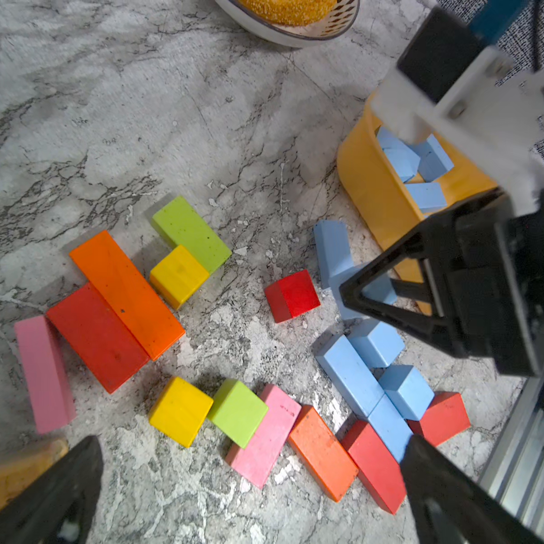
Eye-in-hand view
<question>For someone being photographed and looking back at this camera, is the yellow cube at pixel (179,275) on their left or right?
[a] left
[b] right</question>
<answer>[b]</answer>
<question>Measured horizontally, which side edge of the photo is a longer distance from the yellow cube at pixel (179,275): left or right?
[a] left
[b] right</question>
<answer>[b]</answer>
